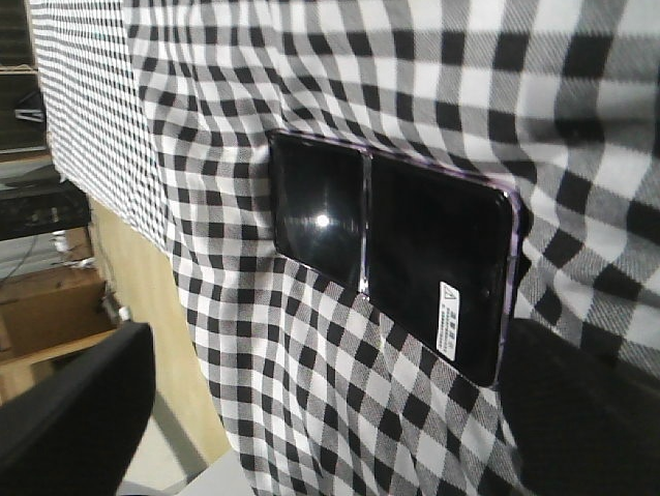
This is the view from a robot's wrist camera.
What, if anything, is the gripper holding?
Nothing.

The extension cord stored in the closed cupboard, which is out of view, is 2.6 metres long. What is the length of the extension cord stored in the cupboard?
2.6 metres

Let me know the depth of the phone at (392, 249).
~223 mm

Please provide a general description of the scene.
A dark, glossy device with two panels and a white label lies on a rumpled black and white checkered cloth. Blurred dark shapes intrude at the lower left and lower right edges of the view. Beyond the cloth on the left, a light brown floor and some indistinct background items are visible.

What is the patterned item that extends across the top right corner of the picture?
It is a black and white checkered cloth.

